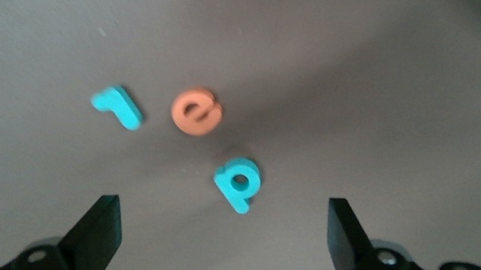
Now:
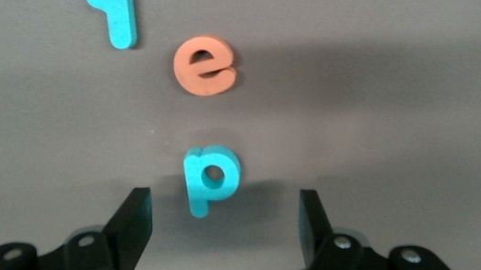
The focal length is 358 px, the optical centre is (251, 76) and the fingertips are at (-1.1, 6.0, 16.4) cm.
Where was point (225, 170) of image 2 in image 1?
[246, 174]
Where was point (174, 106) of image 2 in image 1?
[190, 146]
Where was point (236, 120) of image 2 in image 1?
[238, 136]
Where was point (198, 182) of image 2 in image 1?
[231, 190]
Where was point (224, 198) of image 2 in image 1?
[255, 193]
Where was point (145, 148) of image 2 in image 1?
[183, 183]
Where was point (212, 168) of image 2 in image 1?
[237, 176]
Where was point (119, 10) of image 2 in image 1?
[119, 104]
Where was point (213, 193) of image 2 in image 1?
[245, 192]
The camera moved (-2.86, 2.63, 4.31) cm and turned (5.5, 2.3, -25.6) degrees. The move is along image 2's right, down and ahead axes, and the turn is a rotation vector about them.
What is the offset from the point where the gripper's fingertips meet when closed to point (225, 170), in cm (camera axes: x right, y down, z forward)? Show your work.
Match in image 1: (246, 174)
Lens distortion: small
With the camera's turn undone = (246, 174) rotated by (-5.5, -2.3, 25.6) degrees = (181, 196)
Disparity in x = 181 − 225 = -44 px
Pixels from centre = 181 − 251 = -70 px
Depth = (focal length × move right − pixels from centre × move ahead) / disparity = (358 × (-2.86) − (-70) × 4.31) / (-44) = (-1023.88 − (-301.7)) / (-44) = -722.18 / (-44) = 16.4 cm
Right of the camera = (x − centre x) × depth / focal length = (225 − 251) × 16.4 / 358 = -1.2 cm
Down from the camera = (y − centre y) × depth / focal length = (170 − 76) × 16.4 / 358 = 4.3 cm
From the fingertips = (right, down, depth) − fingertips = (-1.2, 4.3, 16.4) − (-1.1, 6.0, 16.4) = (-0.1, -1.7, 0.0) cm
Between the fingers? maybe
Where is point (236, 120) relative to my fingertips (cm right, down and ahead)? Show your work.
Match in image 1: (238, 136)
Lens distortion: small
With the camera's turn undone = (238, 136) rotated by (-5.5, -2.3, 25.6) degrees = (191, 156)
Disparity in x = 191 − 236 = -45 px
Pixels from centre = 191 − 251 = -60 px
Depth = (focal length × move right − pixels from centre × move ahead) / disparity = (358 × (-2.86) − (-60) × 4.31) / (-45) = (-1023.88 − (-258.6)) / (-45) = -765.28 / (-45) = 17.0 cm
Right of the camera = (x − centre x) × depth / focal length = (236 − 251) × 17.0 / 358 = -0.7 cm
Down from the camera = (y − centre y) × depth / focal length = (120 − 76) × 17.0 / 358 = 2.1 cm
From the fingertips = (right, down, depth) − fingertips = (-0.7, 2.1, 17.0) − (-1.1, 6.0, 16.4) = (0.4, -3.9, 0.6) cm
Between the fingers? no
